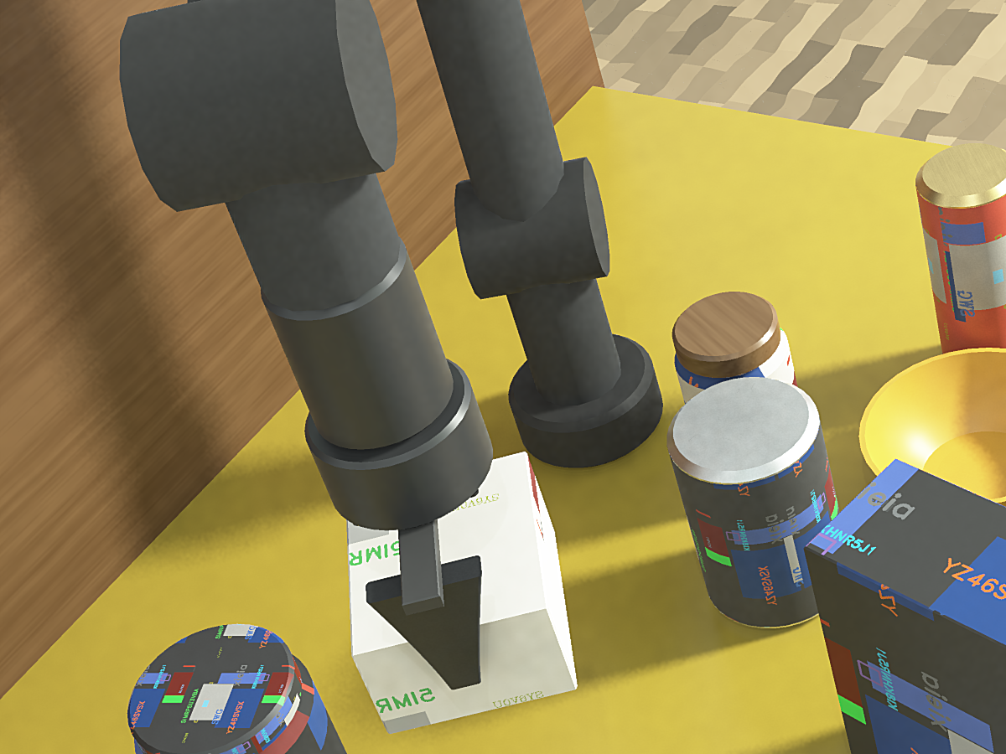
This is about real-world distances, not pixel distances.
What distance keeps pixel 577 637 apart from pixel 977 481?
0.222 meters

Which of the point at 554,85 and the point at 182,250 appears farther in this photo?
the point at 554,85

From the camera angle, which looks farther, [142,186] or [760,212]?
[760,212]

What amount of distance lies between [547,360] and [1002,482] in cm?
25.0

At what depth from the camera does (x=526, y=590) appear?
75.7cm

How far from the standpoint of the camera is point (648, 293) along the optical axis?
4.179 ft

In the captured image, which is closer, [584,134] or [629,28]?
[584,134]

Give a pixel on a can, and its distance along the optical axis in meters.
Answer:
(754, 495), 0.979 meters

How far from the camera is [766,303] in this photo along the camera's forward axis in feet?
3.533

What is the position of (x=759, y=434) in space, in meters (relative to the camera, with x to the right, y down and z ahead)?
(0.122, 0.027, 0.990)

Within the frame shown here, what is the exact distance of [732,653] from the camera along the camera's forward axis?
3.405ft

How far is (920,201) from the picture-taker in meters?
1.071

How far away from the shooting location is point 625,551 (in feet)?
3.644

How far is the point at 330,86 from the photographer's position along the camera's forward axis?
621mm

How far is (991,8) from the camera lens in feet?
9.013

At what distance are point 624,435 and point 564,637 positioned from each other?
0.387 meters

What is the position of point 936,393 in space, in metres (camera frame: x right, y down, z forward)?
(0.231, 0.009, 1.109)

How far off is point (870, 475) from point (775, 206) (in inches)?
10.14
